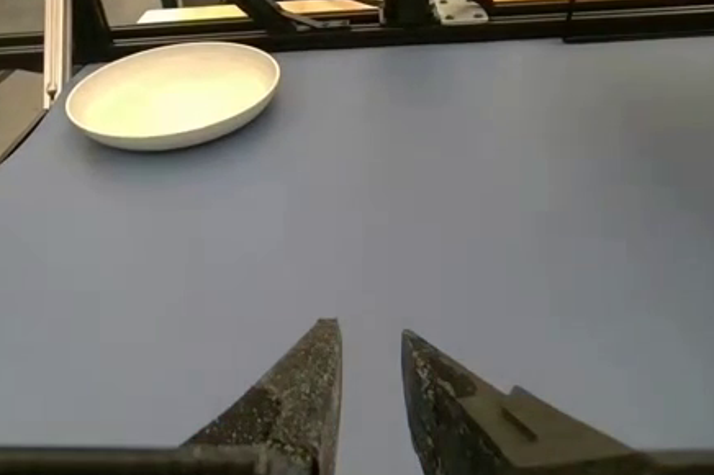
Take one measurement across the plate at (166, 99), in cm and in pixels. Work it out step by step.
True size ~ 18.7 cm
Edge pixels: (69, 118), (279, 76)
Size in pixels = sqrt((279 - 69)**2 + (118 - 76)**2) = 214 px
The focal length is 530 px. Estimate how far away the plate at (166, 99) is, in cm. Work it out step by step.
Distance from the camera = focal length * true size / size in pixels = 530 * 18.7 / 214 = 46.3 cm
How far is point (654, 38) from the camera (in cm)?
53.7
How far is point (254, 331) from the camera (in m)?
0.290
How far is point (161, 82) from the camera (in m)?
0.531
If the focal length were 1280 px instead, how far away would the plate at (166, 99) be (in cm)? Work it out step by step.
Distance from the camera = focal length * true size / size in pixels = 1280 * 18.7 / 214 = 111.9 cm
